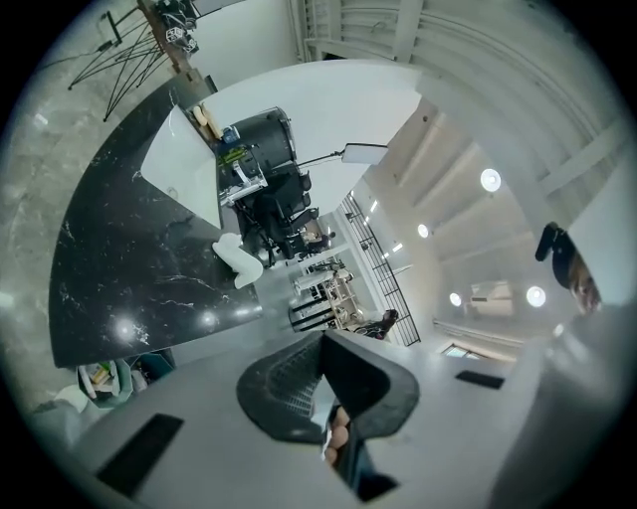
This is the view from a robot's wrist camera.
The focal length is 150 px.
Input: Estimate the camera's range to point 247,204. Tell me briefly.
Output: Relative to the camera, point 247,204 sits at a depth of 6.8 ft.
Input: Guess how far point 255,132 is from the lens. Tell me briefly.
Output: The distance from the camera to point 255,132 is 3.9 ft.
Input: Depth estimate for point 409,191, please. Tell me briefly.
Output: Point 409,191 has a depth from the camera of 20.9 ft.
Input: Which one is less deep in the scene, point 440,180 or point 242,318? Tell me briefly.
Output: Depth-wise, of point 440,180 and point 242,318, the nearer is point 242,318.
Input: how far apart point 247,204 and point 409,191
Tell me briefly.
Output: Between point 247,204 and point 409,191, the distance is 24.1 ft.
